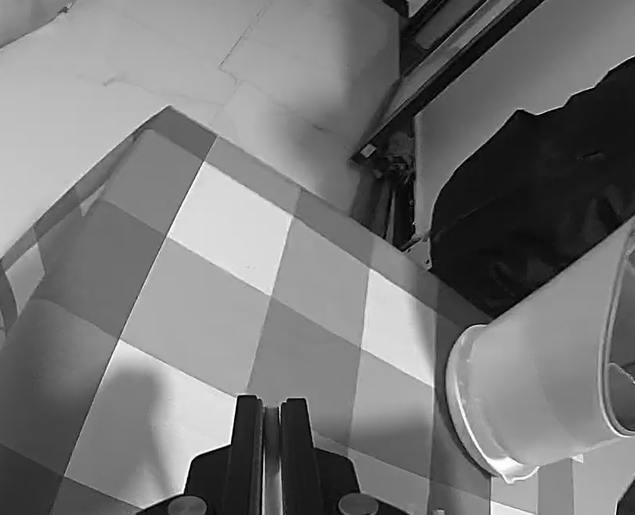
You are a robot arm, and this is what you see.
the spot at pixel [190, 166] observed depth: 10.4 in
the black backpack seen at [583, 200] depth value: 17.9 in
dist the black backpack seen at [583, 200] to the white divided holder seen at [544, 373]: 11.4 in
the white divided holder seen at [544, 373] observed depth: 9.5 in
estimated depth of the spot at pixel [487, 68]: 45.2 in
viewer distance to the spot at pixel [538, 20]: 40.6 in
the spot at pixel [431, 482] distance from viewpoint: 10.1 in
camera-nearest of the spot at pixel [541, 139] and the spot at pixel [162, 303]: the spot at pixel [162, 303]
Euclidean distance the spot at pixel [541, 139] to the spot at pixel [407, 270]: 14.1 in
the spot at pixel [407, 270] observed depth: 13.5 in
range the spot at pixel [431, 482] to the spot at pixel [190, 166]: 9.0 in
